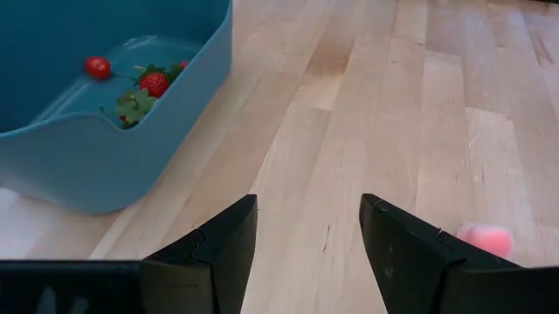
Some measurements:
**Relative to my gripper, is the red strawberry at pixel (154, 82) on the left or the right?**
left

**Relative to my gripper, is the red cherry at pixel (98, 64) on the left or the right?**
left

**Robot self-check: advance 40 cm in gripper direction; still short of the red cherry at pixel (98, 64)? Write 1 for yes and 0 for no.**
0

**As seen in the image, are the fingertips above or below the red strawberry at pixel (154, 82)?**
below

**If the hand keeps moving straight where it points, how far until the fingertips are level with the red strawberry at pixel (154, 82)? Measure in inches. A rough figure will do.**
8 in

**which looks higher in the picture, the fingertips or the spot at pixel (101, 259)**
the fingertips

